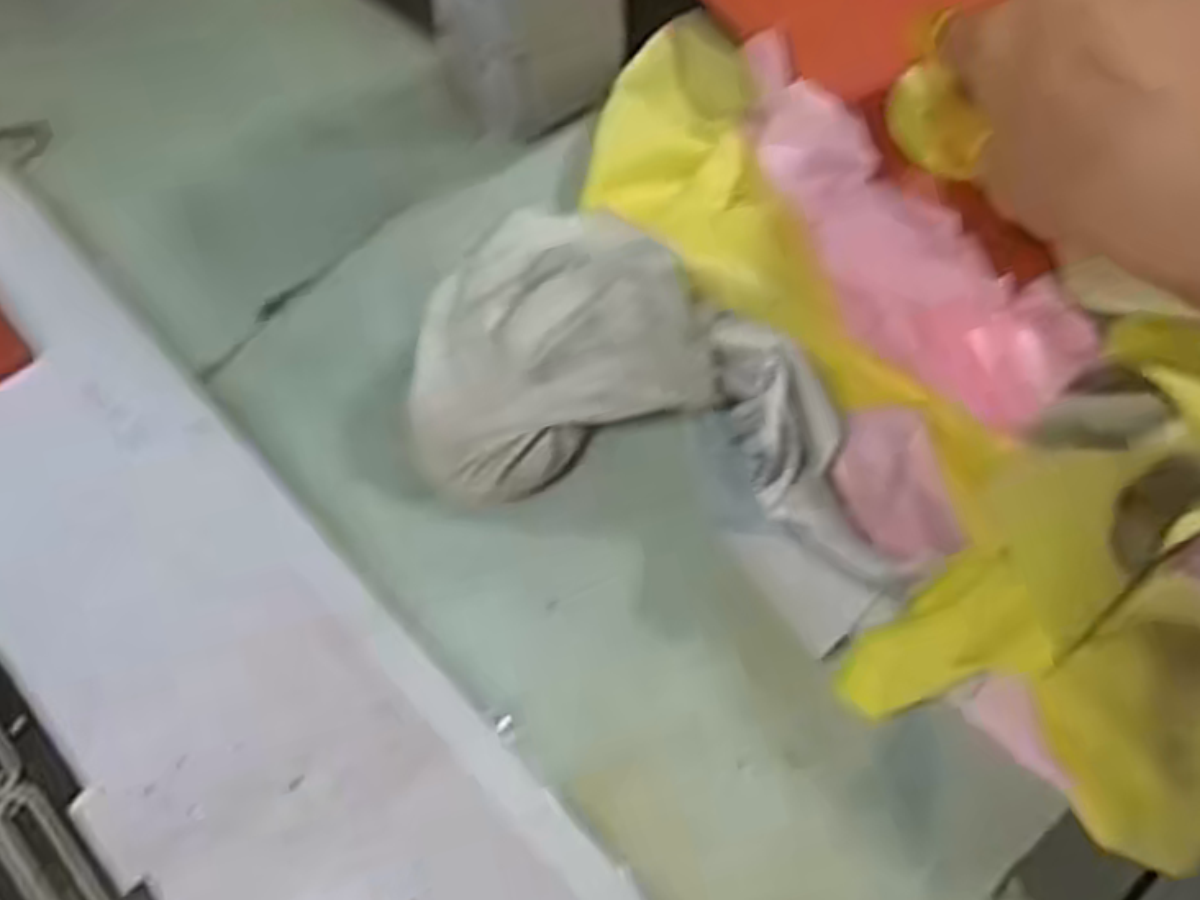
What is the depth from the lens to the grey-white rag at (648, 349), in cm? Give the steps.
Opposite edges: (411, 365), (914, 575)
Physical size across the view: about 16.8 cm
Size in the image = sqrt((914 - 411)^2 + (575 - 365)^2) = 545 px
Focal length: about 1180 px
Depth = focal length * physical size / size in the image = 1180 * 16.8 / 545 = 36.4 cm
